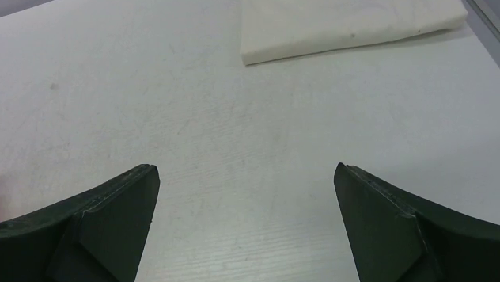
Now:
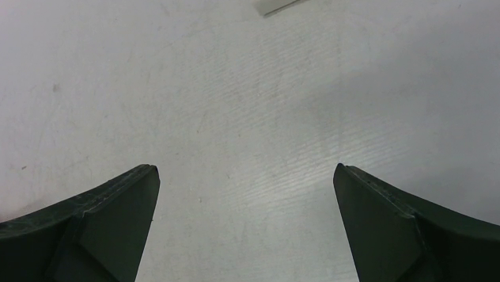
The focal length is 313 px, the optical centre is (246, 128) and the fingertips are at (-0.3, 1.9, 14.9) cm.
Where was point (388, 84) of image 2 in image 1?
[320, 118]
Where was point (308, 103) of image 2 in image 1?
[266, 123]
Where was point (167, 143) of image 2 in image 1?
[149, 139]
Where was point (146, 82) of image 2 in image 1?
[143, 94]
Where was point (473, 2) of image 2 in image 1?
[372, 82]
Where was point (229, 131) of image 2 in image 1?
[204, 135]
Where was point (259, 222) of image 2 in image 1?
[215, 201]
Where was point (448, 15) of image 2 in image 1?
[358, 86]
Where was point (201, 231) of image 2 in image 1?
[164, 207]
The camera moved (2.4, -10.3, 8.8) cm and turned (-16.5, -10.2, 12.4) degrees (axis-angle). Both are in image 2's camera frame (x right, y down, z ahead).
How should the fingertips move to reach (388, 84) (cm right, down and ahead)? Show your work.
Match in image 1: (320, 118)
Lens distortion: small
Corrected for the turn = (320, 118) rotated by (16.5, 10.2, -12.4) degrees = (374, -4)
Parallax in y = -4 - 84 = -88 px
Pixels from centre = -4 - 128 = -132 px
Depth = (focal length * move down - pixels from centre * move ahead) / parallax = (313 * (-10.3) - (-132) * 8.8) / (-88) = (-3223.9 - (-1161.6)) / (-88) = -2062.3 / (-88) = 23.4 cm
Right of the camera = (x - centre x) * depth / focal length = (388 - 246) * 23.4 / 313 = 10.6 cm
Down from the camera = (y - centre y) * depth / focal length = (84 - 128) * 23.4 / 313 = -3.3 cm
Offset = (right, down, depth) - fingertips = (10.6, -3.3, 23.4) - (-0.3, 1.9, 14.9) = (10.9, -5.2, 8.5) cm
Would closing now pinch that exact spot? no
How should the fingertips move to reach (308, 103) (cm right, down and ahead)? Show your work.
Match in image 1: (266, 123)
Lens distortion: small
Corrected for the turn = (266, 123) rotated by (16.5, 10.2, -12.4) degrees = (314, 18)
Parallax in y = 18 - 103 = -85 px
Pixels from centre = 18 - 128 = -110 px
Depth = (focal length * move down - pixels from centre * move ahead) / parallax = (313 * (-10.3) - (-110) * 8.8) / (-85) = (-3223.9 - (-968)) / (-85) = -2255.9 / (-85) = 26.5 cm
Right of the camera = (x - centre x) * depth / focal length = (308 - 246) * 26.5 / 313 = 5.2 cm
Down from the camera = (y - centre y) * depth / focal length = (103 - 128) * 26.5 / 313 = -2.1 cm
Offset = (right, down, depth) - fingertips = (5.2, -2.1, 26.5) - (-0.3, 1.9, 14.9) = (5.5, -4.0, 11.6) cm
Would closing now pinch that exact spot? no
